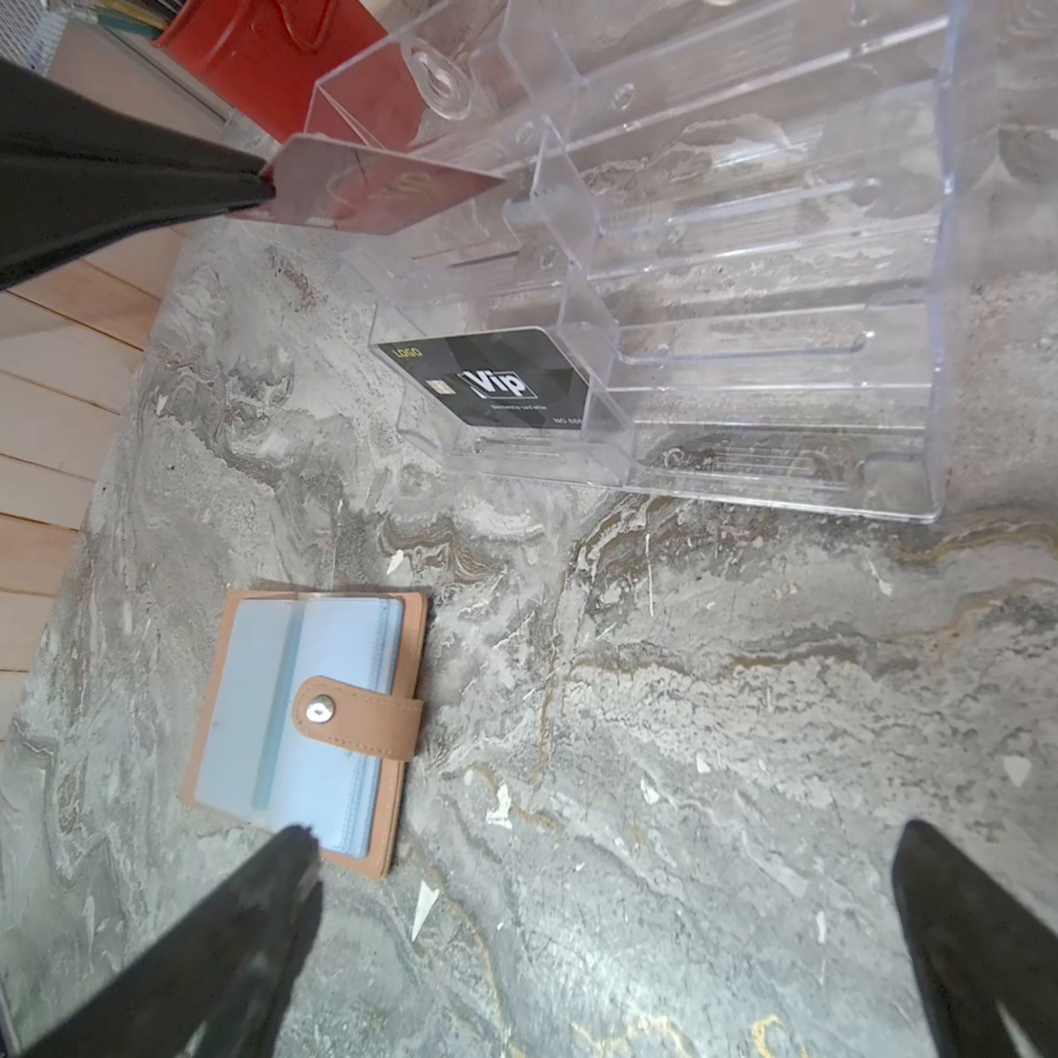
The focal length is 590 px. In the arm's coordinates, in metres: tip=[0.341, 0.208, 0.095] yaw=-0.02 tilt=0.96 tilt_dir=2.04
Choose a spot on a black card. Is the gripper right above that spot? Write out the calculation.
Black card: pixel (499, 376)
Going straight down, the gripper lands at: (785, 816)
Gap right in the picture ≈ -0.080 m
Gap up in the picture ≈ 0.135 m
Picture right, in the arm's axes = (cos(yaw), sin(yaw)) = (cos(-0.02), sin(-0.02)) = (1.000, -0.020)
Picture up, in the arm's axes = (-sin(yaw), cos(yaw)) = (0.020, 1.000)
Move = gap right · picture right + gap up · picture up = -0.080 · (1.000, -0.020) + 0.135 · (0.020, 1.000) = (-0.077, 0.137) m
Target = tip + move = (0.341, 0.208) + (-0.077, 0.137) = (0.264, 0.345) m
Length of the move = √((-0.077)² + 0.137²) = 0.157 m
Lined up (within 0.02 m)? 0.157 ≥ 0.02, so no
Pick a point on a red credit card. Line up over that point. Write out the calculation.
Red credit card: pixel (340, 185)
Going straight down, the gripper lands at: (785, 816)
Gap right in the picture ≈ -0.075 m
Gap up in the picture ≈ 0.155 m
Picture right, in the arm's axes = (cos(yaw), sin(yaw)) = (cos(-0.02), sin(-0.02)) = (1.000, -0.020)
Picture up, in the arm's axes = (-sin(yaw), cos(yaw)) = (0.020, 1.000)
Move = gap right · picture right + gap up · picture up = -0.075 · (1.000, -0.020) + 0.155 · (0.020, 1.000) = (-0.072, 0.157) m
Target = tip + move = (0.341, 0.208) + (-0.072, 0.157) = (0.269, 0.365) m
Length of the move = √((-0.072)² + 0.157²) = 0.173 m
Lined up already (within 0.02 m)? 0.173 ≥ 0.02, so no
